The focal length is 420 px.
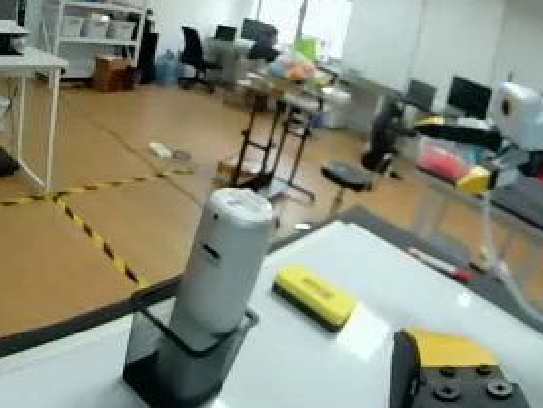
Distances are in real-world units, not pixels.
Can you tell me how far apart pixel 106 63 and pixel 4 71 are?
2.838 m

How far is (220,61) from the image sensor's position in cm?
544.4

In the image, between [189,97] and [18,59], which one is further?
[189,97]

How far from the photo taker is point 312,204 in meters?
2.968

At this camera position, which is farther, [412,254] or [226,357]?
[412,254]

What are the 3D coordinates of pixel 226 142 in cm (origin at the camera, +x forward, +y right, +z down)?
(367.1, -39.8, -55.0)

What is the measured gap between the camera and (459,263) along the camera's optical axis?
788 mm

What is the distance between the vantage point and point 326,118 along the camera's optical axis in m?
5.206

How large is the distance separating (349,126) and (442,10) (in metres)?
1.864

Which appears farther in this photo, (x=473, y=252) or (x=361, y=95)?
(x=361, y=95)

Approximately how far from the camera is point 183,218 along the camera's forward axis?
2241 millimetres

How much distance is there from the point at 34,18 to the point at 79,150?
238.0 cm

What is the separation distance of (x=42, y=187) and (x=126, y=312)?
75.81 inches

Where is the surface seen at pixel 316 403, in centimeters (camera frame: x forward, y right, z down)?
(38.7, 5.6, 20.0)

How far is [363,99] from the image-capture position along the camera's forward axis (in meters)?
4.954

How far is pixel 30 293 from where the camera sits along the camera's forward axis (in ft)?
4.401

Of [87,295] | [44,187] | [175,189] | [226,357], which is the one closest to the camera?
[226,357]

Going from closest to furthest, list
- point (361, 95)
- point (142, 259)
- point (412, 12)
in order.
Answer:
1. point (142, 259)
2. point (412, 12)
3. point (361, 95)

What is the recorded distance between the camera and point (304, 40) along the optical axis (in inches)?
95.81

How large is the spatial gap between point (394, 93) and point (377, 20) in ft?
3.125

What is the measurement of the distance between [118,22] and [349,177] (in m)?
3.569

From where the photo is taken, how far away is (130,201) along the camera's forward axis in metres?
2.225

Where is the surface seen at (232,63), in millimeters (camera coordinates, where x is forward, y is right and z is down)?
(5430, -487, -1901)
